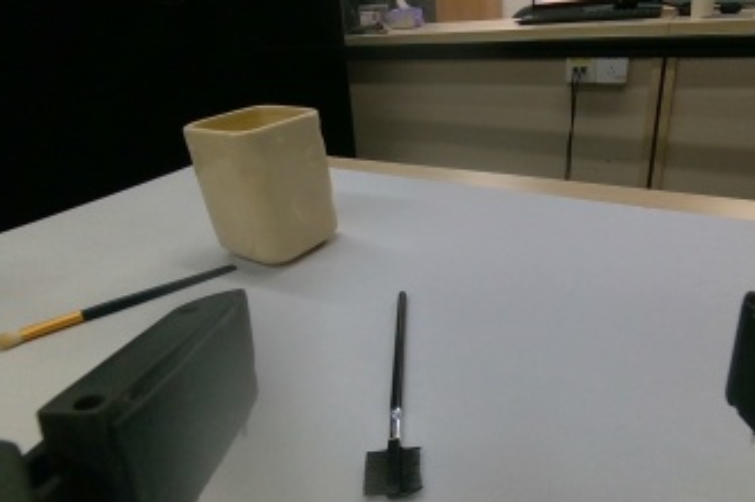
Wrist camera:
In photo terms, if a rope tied to the cup is pulled rightwards, does the cup move away from the centre or toward the centre?
Answer: toward the centre
Suppose the arm on whichever side of the frame is closer handles the cup. Is that the left-side arm?
Answer: yes
